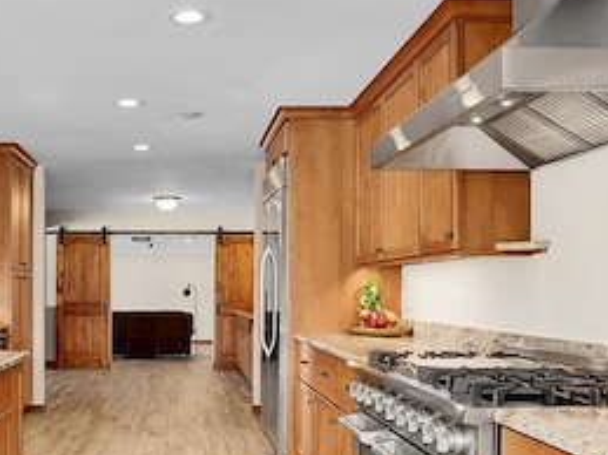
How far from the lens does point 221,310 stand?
10646mm

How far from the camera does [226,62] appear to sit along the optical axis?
4.04 metres

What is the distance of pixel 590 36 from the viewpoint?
2562mm

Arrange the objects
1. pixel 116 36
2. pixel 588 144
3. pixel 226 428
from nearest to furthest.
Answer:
pixel 588 144 < pixel 116 36 < pixel 226 428

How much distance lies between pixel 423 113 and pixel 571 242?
31.2 inches

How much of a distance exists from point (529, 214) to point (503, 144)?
0.38 meters

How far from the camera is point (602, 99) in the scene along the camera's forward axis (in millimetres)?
2433

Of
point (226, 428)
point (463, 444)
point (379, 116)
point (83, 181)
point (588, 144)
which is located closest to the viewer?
point (463, 444)

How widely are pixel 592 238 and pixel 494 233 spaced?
526mm

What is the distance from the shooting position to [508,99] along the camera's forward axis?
2298 mm

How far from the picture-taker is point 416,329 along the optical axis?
4474mm

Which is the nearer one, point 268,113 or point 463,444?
point 463,444

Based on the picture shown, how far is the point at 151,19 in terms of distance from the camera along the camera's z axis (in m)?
3.37

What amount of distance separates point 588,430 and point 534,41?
53.8 inches

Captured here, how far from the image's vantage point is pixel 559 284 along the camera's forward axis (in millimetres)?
3021

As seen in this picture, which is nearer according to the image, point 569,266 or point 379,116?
point 569,266

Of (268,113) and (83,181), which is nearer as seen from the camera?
(268,113)

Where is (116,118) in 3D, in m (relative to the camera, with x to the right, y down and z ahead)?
(-1.35, -0.77, 5.19)

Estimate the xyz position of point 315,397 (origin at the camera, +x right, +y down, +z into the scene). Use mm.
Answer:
(55, 978, 4197)

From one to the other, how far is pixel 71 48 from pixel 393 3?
1560 millimetres

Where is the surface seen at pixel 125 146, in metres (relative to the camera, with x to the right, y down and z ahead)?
(-1.53, -0.69, 6.20)

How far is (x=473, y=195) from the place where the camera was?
3.29 metres

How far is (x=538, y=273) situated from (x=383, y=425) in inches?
39.9
